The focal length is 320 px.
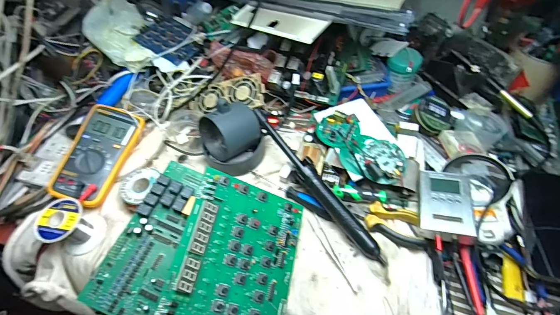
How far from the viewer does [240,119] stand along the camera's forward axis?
19.96 inches

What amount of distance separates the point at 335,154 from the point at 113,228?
367 millimetres

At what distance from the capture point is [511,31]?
1.954 ft

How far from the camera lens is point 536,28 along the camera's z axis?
55.3 centimetres

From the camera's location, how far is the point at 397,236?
1.468ft

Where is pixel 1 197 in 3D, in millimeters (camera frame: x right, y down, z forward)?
(-474, 68, 540)

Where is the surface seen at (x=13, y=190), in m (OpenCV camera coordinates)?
(-0.462, 0.058, 0.552)

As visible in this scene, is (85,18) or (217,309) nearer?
(217,309)

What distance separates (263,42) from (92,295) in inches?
18.72

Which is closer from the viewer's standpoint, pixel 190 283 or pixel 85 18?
pixel 190 283

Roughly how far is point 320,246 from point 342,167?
4.95 inches

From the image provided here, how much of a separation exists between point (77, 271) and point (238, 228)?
26.2cm

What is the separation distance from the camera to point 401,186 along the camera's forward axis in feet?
1.573

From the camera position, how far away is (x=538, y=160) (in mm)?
488

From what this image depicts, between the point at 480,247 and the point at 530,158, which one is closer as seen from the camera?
the point at 480,247

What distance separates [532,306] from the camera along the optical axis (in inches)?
16.28

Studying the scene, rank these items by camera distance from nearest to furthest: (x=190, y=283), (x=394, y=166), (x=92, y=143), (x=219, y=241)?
1. (x=190, y=283)
2. (x=219, y=241)
3. (x=394, y=166)
4. (x=92, y=143)

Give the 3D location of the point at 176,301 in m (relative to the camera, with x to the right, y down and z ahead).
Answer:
(-0.115, 0.159, 0.353)

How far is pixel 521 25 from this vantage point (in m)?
0.578

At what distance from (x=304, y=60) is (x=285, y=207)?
0.275 metres

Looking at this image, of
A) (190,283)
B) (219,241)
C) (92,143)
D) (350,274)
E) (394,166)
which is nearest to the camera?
(190,283)

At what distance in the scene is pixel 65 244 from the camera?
48.2cm

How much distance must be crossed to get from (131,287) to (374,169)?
1.231ft
